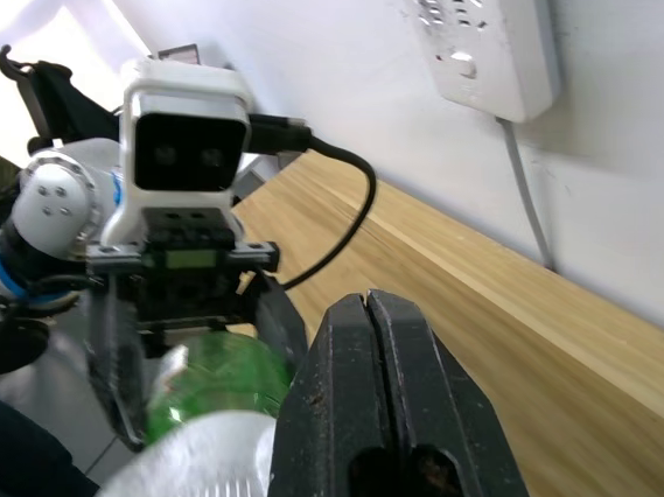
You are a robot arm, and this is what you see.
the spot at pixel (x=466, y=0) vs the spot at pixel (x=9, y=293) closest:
the spot at pixel (x=466, y=0)
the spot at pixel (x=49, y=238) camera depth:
27.5 cm
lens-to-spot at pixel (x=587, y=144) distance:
26.8 cm
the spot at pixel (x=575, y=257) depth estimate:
35.1 cm
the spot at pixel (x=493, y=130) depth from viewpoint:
33.5 cm
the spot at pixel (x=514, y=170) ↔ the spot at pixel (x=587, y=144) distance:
7.1 cm
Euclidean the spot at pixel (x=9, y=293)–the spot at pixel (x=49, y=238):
5.6 cm
